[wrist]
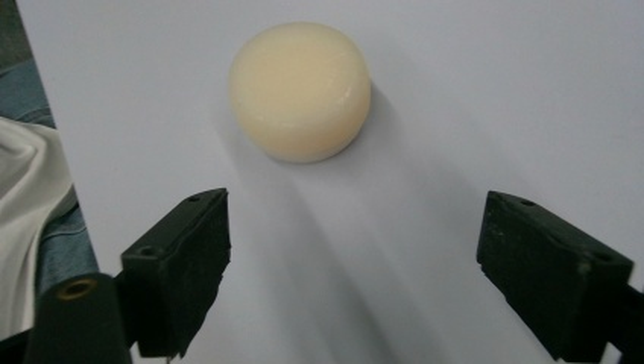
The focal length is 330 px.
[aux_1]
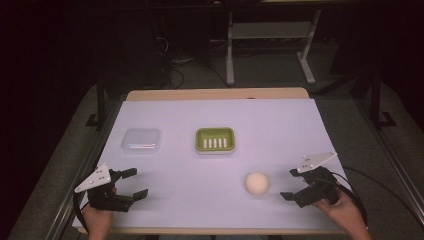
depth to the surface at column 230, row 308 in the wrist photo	14.4 cm.
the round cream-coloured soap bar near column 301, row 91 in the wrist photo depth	13.7 cm.
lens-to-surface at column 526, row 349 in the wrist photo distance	13.0 cm.
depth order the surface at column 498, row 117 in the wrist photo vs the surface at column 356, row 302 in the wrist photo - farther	The surface at column 498, row 117 in the wrist photo.
